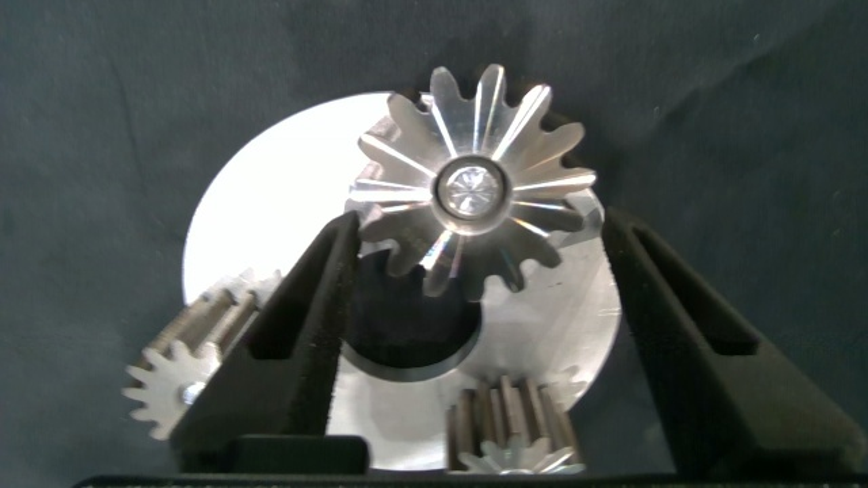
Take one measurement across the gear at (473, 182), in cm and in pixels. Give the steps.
True span: about 5.1 cm
Edges: (457, 280), (492, 66)
Span in the image = sqrt((492 - 457)^2 + (280 - 66)^2) = 217 px
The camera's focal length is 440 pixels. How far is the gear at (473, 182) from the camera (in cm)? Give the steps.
Depth = focal length * true span / span in the image = 440 * 5.1 / 217 = 10.3 cm
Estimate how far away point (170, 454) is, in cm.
17.5
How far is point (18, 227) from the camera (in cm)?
13.5
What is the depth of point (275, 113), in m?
0.121
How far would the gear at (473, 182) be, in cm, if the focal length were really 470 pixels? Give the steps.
Depth = focal length * true span / span in the image = 470 * 5.1 / 217 = 11.0 cm
